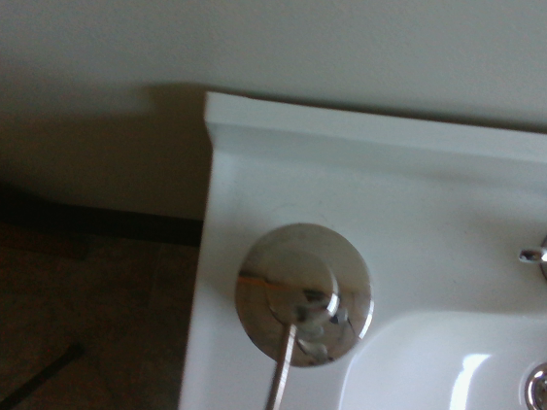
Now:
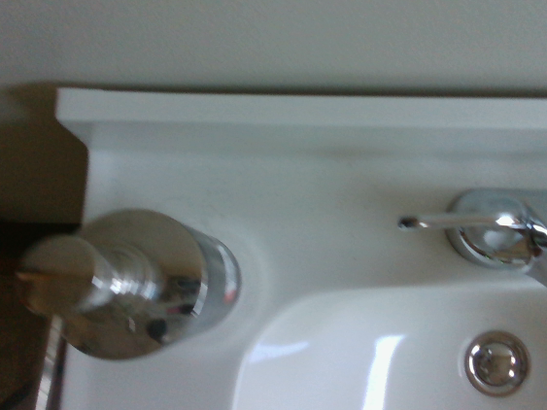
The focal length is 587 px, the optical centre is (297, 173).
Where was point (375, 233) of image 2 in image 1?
[472, 258]
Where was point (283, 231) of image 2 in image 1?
[385, 246]
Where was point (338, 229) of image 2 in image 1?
[437, 250]
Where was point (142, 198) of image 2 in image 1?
[256, 201]
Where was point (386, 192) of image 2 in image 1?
[486, 220]
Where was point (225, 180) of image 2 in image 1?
[335, 192]
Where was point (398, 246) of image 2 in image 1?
[494, 272]
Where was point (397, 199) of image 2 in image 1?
[496, 228]
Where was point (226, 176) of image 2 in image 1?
[336, 188]
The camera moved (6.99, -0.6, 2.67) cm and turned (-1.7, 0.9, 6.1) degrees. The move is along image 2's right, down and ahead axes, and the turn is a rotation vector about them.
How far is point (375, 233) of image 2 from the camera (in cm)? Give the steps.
Match in image 1: (472, 258)
Lens distortion: small
With the camera's turn undone = (472, 258) rotated by (1.7, -0.9, -6.1) degrees = (468, 222)
Parallax in x = 468 - 375 = 93 px
Pixels from centre = 468 - 297 = 171 px
Depth = (focal length · move right - pixels from centre · move ahead) / parallax = (587 · 6.99 - 171 · 2.67) / 93 = (4103.13 - 456.57) / 93 = 3646.56 / 93 = 39.2 cm
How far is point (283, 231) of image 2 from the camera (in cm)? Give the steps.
Match in image 1: (385, 246)
Lens distortion: small
With the camera's turn undone = (385, 246) rotated by (1.7, -0.9, -6.1) degrees = (382, 219)
Parallax in x = 382 - 283 = 99 px
Pixels from centre = 382 - 297 = 85 px
Depth = (focal length · move right - pixels from centre · move ahead) / parallax = (587 · 6.99 - 85 · 2.67) / 99 = (4103.13 - 226.95) / 99 = 3876.18 / 99 = 39.2 cm
